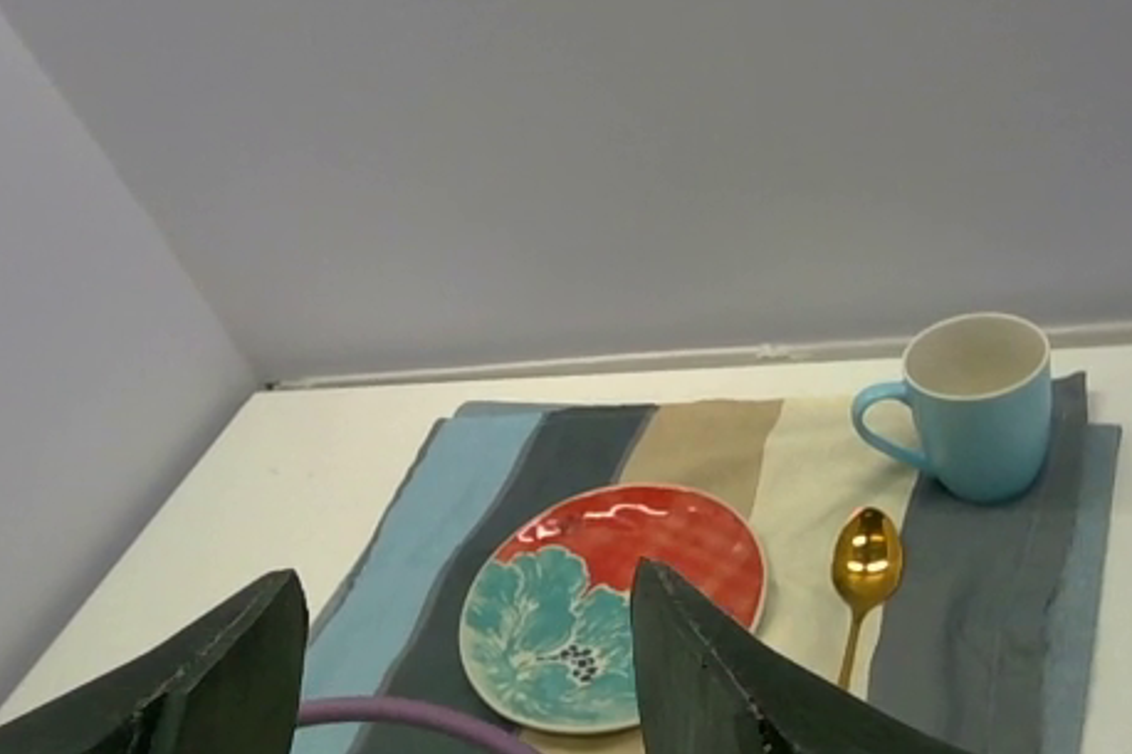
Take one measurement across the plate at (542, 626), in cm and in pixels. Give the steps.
Actual size ≈ 21.5 cm
Opposite edges: (487, 703), (722, 503)
Size in pixels = √((722 - 487)² + (703 - 503)²) = 309 px
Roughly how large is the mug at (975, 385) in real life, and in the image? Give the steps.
Actual size ≈ 11.1 cm
Opposite edges: (924, 471), (1017, 316)
Size in pixels = √((1017 - 924)² + (471 - 316)²) = 181 px
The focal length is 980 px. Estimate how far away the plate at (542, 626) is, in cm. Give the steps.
Depth = focal length × actual size / size in pixels = 980 × 21.5 / 309 = 68.2 cm
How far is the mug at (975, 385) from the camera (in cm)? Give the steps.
Depth = focal length × actual size / size in pixels = 980 × 11.1 / 181 = 60.1 cm
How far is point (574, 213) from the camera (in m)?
0.838
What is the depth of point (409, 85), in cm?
81.0
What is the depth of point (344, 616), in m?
0.780
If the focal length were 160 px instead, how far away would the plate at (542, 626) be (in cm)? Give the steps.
Depth = focal length × actual size / size in pixels = 160 × 21.5 / 309 = 11.1 cm
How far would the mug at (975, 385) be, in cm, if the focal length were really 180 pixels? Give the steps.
Depth = focal length × actual size / size in pixels = 180 × 11.1 / 181 = 11.0 cm
